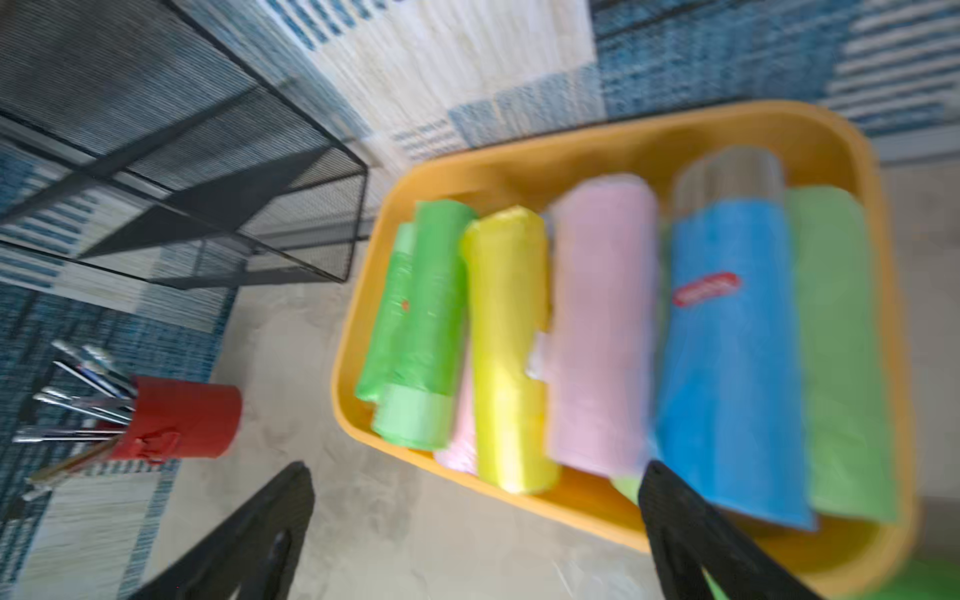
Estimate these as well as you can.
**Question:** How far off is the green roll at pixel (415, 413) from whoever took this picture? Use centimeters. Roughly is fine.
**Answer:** It's 20 centimeters away.

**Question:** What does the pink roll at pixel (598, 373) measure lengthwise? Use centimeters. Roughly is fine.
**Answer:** 14 centimeters.

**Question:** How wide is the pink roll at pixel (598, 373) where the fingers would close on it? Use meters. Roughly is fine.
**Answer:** It's about 0.05 meters across.

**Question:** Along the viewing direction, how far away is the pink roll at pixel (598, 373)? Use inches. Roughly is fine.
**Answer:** It's about 6 inches away.

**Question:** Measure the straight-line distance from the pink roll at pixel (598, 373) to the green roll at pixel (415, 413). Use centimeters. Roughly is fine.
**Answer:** Approximately 11 centimeters.

